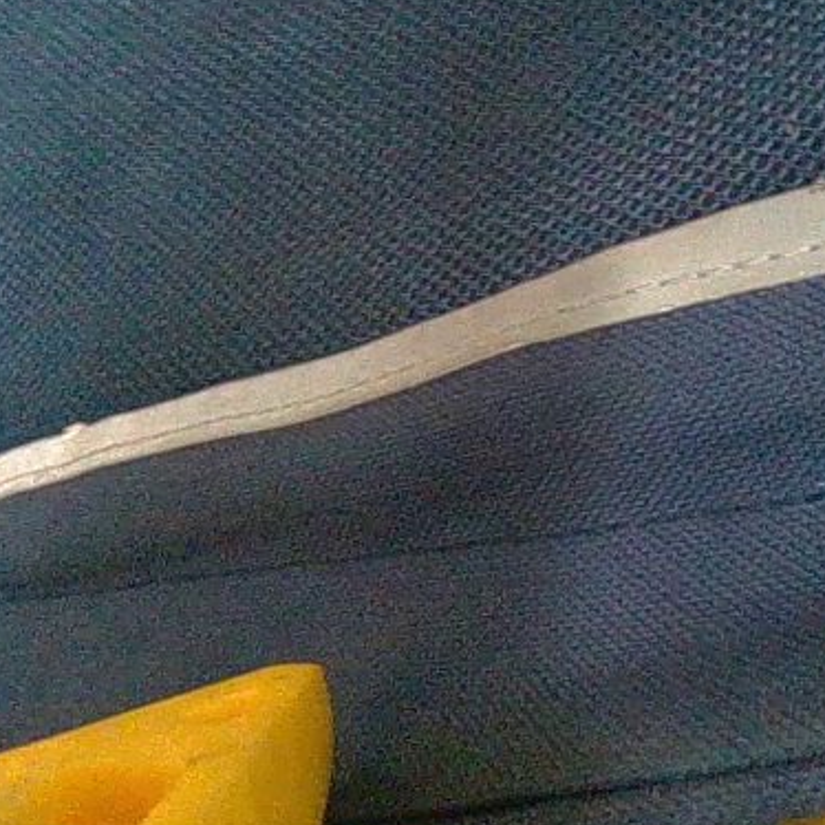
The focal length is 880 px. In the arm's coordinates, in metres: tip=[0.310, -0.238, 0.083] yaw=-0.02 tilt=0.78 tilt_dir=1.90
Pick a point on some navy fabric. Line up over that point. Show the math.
Navy fabric: pixel (261, 124)
Going straight down, the gripper lands at: (547, 717)
Error right in the image ≈ -0.038 m
Error up in the image ≈ 0.075 m
Image right, in the arm's axes = (cos(yaw), sin(yaw)) = (cos(-0.02), sin(-0.02)) = (1.000, -0.020)
Image up, in the arm's axes = (-sin(yaw), cos(yaw)) = (0.020, 1.000)
Move = error right × image right + error up × image up = -0.038 × (1.000, -0.020) + 0.075 × (0.020, 1.000) = (-0.036, 0.076) m
Goal = tip + move = (0.310, -0.238) + (-0.036, 0.076) = (0.274, -0.162) m
Length of the move = √((-0.036)² + 0.076²) = 0.084 m
Already lined up (within 0.02 m)? 0.084 ≥ 0.02, so no
